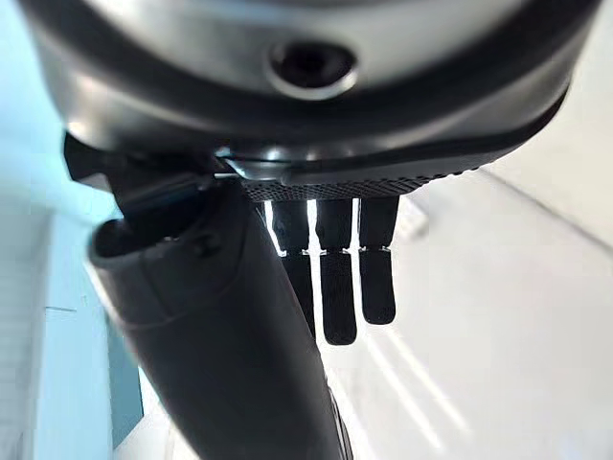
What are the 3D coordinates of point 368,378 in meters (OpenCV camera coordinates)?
(0.147, 0.324, 0.687)

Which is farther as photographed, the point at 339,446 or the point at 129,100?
the point at 339,446

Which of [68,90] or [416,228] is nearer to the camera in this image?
[68,90]

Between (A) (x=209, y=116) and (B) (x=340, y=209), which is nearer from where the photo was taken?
(A) (x=209, y=116)

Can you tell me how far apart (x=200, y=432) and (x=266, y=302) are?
0.031m

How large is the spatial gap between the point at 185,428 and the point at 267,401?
0.71 inches

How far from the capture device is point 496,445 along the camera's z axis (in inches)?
18.96

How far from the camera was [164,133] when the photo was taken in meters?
0.051

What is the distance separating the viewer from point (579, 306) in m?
0.454

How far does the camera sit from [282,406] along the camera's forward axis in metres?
0.065

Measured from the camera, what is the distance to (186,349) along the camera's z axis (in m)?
0.058

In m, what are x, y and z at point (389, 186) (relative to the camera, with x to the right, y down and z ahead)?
(0.029, -0.019, 0.101)

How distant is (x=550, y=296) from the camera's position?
1.589 feet

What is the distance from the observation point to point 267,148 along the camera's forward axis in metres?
0.055

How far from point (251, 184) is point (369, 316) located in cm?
10.5

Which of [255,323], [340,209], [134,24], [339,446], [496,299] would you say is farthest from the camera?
[496,299]

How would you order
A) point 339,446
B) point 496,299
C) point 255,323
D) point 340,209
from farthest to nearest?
point 496,299
point 340,209
point 339,446
point 255,323

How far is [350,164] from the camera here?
6.3cm

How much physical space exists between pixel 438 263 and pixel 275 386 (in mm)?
630

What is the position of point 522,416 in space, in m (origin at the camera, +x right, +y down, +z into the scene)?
(0.351, 0.283, 0.468)

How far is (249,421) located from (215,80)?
2.65 inches

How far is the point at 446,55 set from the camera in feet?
0.148
